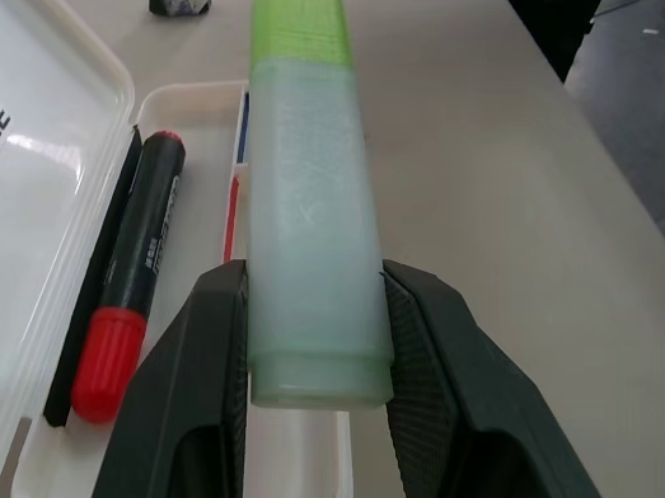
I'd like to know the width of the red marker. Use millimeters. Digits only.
18
